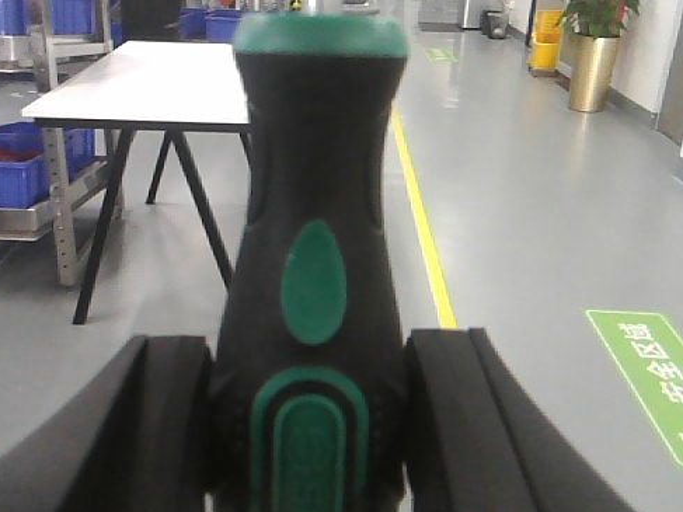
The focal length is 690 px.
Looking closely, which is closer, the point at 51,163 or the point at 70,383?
the point at 70,383

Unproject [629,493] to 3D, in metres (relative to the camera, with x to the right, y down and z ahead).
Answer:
(0.637, 0.524, 1.626)

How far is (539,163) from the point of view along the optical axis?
3625 mm

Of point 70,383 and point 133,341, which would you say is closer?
point 133,341

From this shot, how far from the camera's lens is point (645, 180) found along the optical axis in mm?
3495

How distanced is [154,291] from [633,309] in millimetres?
1574

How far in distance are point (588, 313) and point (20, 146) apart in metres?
2.012

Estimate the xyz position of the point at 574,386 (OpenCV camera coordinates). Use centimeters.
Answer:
(63.0, 35.1, 195.4)

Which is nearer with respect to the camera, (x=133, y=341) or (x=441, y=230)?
(x=133, y=341)

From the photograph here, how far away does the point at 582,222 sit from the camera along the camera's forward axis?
2969 mm

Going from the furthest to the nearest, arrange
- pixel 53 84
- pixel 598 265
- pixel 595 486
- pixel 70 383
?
pixel 598 265, pixel 53 84, pixel 70 383, pixel 595 486

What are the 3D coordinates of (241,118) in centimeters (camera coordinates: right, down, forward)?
(-26.3, -36.5, 181.1)

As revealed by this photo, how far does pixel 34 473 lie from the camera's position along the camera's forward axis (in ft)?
0.239

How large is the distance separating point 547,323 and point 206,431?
7.371ft

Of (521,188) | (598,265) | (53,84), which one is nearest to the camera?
(53,84)

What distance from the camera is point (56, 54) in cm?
206.9

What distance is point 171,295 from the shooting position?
227.2 centimetres

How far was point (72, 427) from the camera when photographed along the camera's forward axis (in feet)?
0.269

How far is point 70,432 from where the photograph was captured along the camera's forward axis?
0.080 m

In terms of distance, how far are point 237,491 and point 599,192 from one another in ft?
11.273

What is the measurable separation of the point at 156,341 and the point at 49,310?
2236mm

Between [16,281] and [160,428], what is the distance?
2.462 m

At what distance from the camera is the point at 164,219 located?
9.202 ft
